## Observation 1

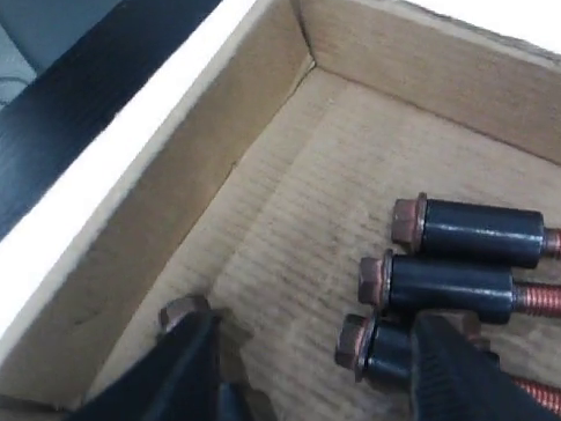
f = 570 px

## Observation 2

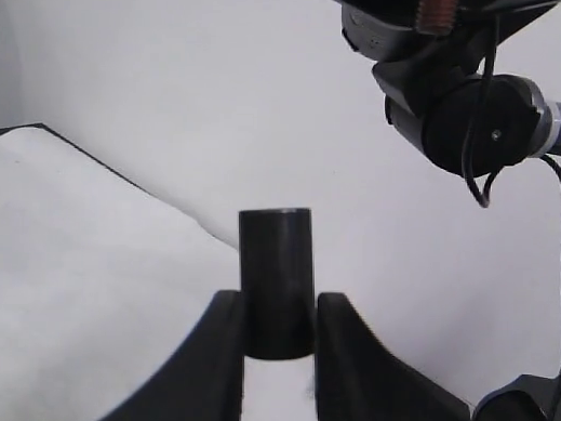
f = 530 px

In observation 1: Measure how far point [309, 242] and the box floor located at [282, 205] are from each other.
0.017 metres
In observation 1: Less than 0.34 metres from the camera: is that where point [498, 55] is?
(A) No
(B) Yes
(B)
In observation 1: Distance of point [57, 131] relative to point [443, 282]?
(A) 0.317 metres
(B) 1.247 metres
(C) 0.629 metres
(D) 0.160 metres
(D)
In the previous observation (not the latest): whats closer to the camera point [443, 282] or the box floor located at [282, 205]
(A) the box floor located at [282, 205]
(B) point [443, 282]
(B)
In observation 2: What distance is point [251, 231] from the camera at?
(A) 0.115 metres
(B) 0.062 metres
(A)
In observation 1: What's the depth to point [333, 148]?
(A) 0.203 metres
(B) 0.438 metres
(A)
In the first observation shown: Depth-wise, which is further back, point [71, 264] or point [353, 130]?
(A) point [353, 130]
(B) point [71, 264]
(A)
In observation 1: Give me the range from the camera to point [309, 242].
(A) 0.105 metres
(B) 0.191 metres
(B)
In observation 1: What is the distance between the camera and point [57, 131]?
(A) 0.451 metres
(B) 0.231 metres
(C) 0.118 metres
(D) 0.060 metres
(B)
